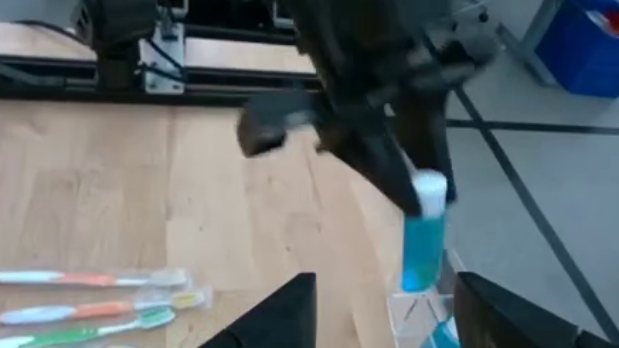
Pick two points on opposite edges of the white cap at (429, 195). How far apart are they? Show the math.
Actual span ≈ 3.0 cm
Edges: (429, 170), (429, 217)
Span in pixels = 217 - 170 = 47 px
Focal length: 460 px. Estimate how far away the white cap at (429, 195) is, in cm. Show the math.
Distance from the camera = focal length × actual span / span in pixels = 460 × 3.0 / 47 = 29.4 cm
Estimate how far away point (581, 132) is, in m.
2.536
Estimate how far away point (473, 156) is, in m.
2.168
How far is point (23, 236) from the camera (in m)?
0.464
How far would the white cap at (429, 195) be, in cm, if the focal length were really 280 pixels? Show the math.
Distance from the camera = focal length × actual span / span in pixels = 280 × 3.0 / 47 = 17.9 cm
